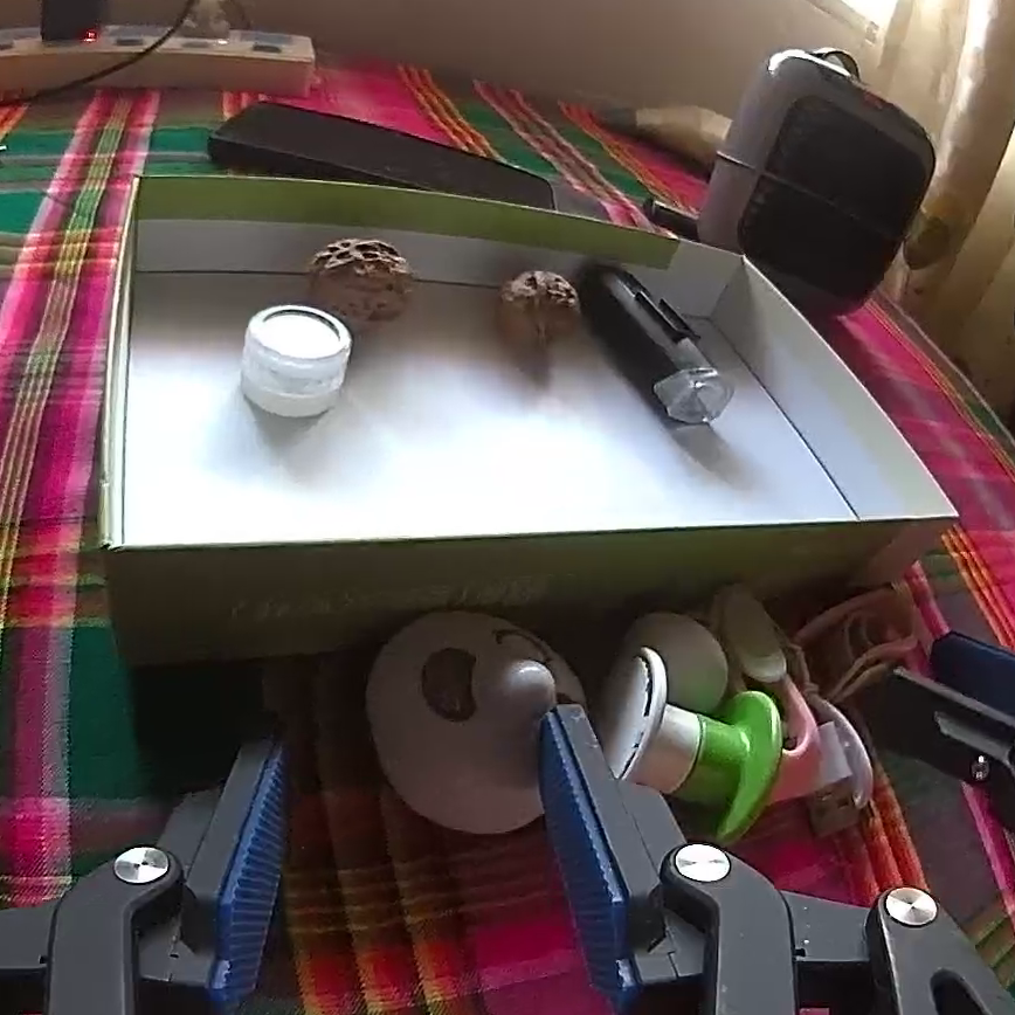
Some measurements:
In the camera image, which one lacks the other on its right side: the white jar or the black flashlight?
the black flashlight
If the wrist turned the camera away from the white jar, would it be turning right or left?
right
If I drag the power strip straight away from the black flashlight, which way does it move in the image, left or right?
left
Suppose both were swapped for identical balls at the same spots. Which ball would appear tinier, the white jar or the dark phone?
the dark phone
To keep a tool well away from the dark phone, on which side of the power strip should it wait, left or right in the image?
left
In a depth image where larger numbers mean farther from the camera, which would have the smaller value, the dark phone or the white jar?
the white jar
